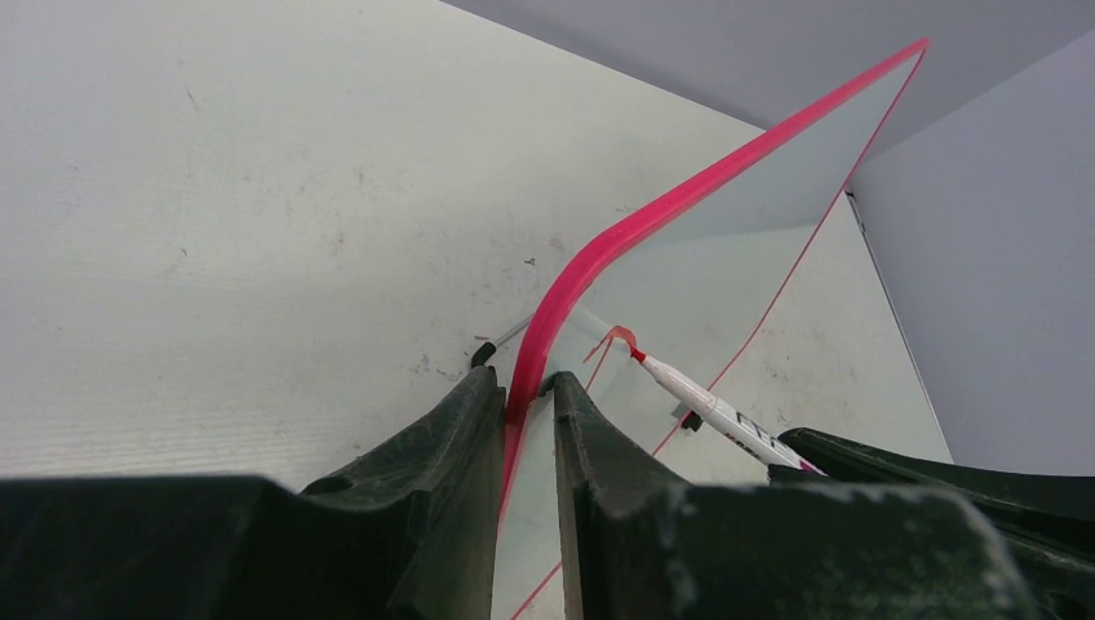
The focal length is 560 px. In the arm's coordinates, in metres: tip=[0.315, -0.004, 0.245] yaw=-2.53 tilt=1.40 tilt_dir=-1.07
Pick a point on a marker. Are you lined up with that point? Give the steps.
Marker: at (739, 429)
Where the gripper would land if it went straight down: (525, 380)
Gap right in the picture ≈ 0.091 m
Gap up in the picture ≈ 0.002 m
Picture right, in the arm's axes = (cos(yaw), sin(yaw)) = (cos(-2.53), sin(-2.53)) = (-0.819, -0.574)
Picture up, in the arm's axes = (-sin(yaw), cos(yaw)) = (0.574, -0.819)
Move = gap right * picture right + gap up * picture up = 0.091 * (-0.819, -0.574) + 0.002 * (0.574, -0.819) = (-0.073, -0.054) m
Goal = tip + move = (0.315, -0.004) + (-0.073, -0.054) = (0.242, -0.058) m
Distance to move = sqrt((-0.073)^2 + (-0.054)^2) = 0.091 m
Lined up (within 0.02 m)? 0.091 >= 0.02, so no
